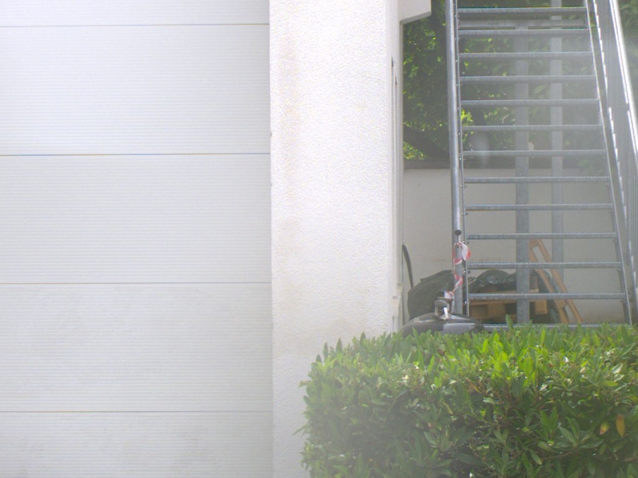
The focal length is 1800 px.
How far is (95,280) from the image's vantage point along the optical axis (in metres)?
8.54

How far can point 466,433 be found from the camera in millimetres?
5790

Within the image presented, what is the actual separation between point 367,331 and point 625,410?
2.20m

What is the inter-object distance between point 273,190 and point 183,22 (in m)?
0.89

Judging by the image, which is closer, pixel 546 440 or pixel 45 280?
pixel 546 440

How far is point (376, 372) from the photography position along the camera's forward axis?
246 inches

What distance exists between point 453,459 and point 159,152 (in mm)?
3226

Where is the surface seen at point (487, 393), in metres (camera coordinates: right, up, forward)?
(0.55, -0.50, 5.81)

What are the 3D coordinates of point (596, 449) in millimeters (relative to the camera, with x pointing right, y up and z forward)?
(884, -667, 5726)

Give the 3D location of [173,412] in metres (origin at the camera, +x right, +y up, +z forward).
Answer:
(-0.69, -0.82, 8.60)

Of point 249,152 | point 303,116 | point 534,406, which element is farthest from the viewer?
point 249,152

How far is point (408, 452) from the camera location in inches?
230

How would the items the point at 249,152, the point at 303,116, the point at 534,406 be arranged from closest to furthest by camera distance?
the point at 534,406
the point at 303,116
the point at 249,152

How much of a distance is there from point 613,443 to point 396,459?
702 millimetres

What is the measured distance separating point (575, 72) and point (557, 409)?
10.9 meters

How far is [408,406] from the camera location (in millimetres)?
5793

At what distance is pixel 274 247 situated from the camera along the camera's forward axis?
8.51 m

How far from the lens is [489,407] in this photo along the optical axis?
579 centimetres

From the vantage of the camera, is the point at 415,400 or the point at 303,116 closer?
the point at 415,400

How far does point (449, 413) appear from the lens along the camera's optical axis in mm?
5774

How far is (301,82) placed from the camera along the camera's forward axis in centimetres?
776

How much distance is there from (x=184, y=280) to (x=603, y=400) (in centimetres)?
321

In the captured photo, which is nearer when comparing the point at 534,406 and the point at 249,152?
the point at 534,406
